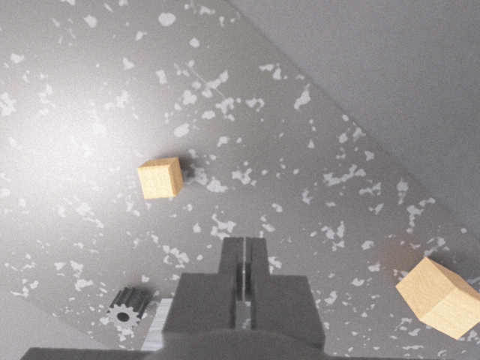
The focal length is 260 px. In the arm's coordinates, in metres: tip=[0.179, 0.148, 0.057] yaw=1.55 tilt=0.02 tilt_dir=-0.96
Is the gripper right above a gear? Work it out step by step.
Gear: pixel (129, 305)
Where the gripper would land: (246, 206)
Offset right in the image ≈ -0.082 m
Offset up in the image ≈ -0.074 m
Image right, in the arm's axes = (cos(yaw), sin(yaw)) = (cos(1.55), sin(1.55)) = (0.021, 1.000)
Image up, in the arm's axes = (-sin(yaw), cos(yaw)) = (-1.000, 0.021)
Move = offset right × image right + offset up × image up = -0.082 × (0.021, 1.000) + (-0.074) × (-1.000, 0.021) = (0.072, -0.084) m
New position = tip + move = (0.179, 0.148) + (0.072, -0.084) = (0.251, 0.064) m
Distance to move = √(0.072² + (-0.084)²) = 0.111 m
Lined up (within 0.02 m)? 0.111 ≥ 0.02, so no
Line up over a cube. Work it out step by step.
Cube: pixel (160, 178)
Where the gripper would land: (246, 206)
Offset right in the image ≈ -0.049 m
Offset up in the image ≈ 0.026 m
Image right, in the arm's axes = (cos(yaw), sin(yaw)) = (cos(1.55), sin(1.55)) = (0.021, 1.000)
Image up, in the arm's axes = (-sin(yaw), cos(yaw)) = (-1.000, 0.021)
Move = offset right × image right + offset up × image up = -0.049 × (0.021, 1.000) + 0.026 × (-1.000, 0.021) = (-0.027, -0.048) m
New position = tip + move = (0.179, 0.148) + (-0.027, -0.048) = (0.152, 0.100) m
Distance to move = √((-0.027)² + (-0.048)²) = 0.055 m
Lined up to begin with (within 0.02 m)? 0.055 ≥ 0.02, so no
